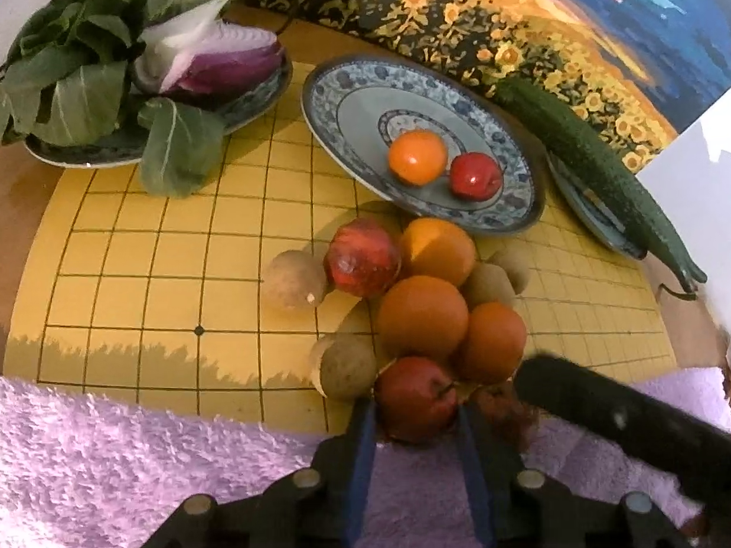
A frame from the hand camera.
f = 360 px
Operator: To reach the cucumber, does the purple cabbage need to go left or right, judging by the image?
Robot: Right.
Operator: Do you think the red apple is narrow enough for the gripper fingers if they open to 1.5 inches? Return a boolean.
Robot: True
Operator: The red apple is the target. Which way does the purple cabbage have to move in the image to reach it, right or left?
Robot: Right.
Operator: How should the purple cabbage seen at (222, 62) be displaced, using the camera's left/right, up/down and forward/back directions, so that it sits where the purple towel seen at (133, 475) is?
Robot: 0.2 inches to the left, then 6.5 inches down, then 1.3 inches back.
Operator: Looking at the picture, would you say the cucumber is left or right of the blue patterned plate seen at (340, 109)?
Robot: Right.
